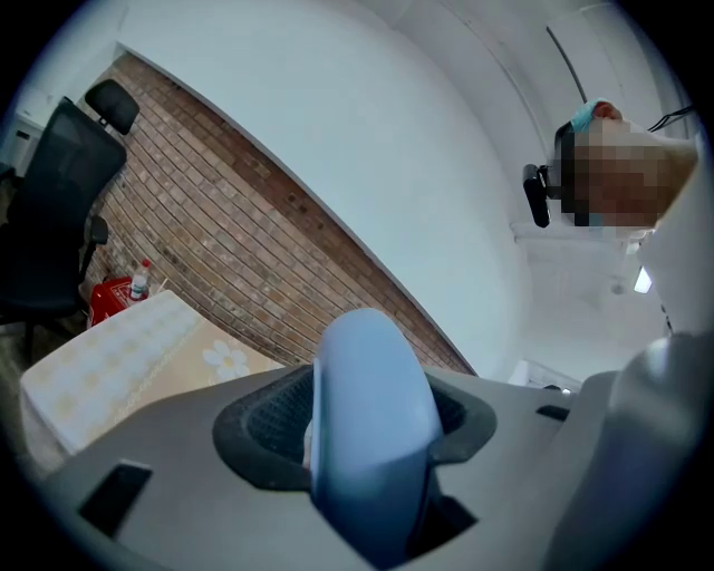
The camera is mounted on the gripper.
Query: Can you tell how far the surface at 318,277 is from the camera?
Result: 0.898 m
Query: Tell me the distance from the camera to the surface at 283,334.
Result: 0.869 m
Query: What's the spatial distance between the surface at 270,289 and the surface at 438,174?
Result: 1.264 m
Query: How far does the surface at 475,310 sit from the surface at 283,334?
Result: 1.556 m
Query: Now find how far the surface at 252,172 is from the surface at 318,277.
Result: 0.651 m
